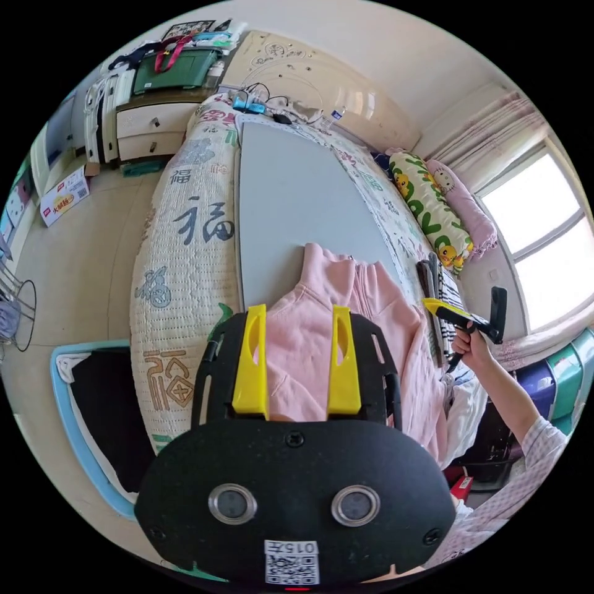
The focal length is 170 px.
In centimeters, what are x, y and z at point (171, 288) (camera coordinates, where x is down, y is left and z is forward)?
(-2.2, 19.4, 22.0)

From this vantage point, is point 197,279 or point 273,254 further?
point 273,254

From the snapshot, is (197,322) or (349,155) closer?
(197,322)

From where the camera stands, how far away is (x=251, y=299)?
25.8cm

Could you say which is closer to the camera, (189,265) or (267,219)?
(189,265)

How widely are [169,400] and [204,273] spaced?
19.4cm

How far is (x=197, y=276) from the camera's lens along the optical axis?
242 mm

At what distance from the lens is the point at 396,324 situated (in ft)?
1.268

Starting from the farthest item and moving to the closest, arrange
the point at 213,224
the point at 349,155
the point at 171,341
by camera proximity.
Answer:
the point at 349,155 → the point at 213,224 → the point at 171,341

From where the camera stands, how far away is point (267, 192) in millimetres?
357

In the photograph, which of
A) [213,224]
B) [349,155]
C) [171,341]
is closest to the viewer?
[171,341]

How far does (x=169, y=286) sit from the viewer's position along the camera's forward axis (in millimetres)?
219

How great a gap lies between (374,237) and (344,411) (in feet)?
1.852

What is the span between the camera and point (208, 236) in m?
0.268

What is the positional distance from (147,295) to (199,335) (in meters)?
0.108

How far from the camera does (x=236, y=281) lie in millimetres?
267

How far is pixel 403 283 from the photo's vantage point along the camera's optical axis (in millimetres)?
507

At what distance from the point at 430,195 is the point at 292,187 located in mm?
1169

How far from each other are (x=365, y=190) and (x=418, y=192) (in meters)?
0.672

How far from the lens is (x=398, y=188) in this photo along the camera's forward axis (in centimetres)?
104.2

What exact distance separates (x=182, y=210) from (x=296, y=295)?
27.9 cm

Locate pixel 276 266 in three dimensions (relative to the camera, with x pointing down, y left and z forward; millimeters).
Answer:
(-64, 41, 301)

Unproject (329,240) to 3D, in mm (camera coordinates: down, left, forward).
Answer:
(-148, -71, 394)
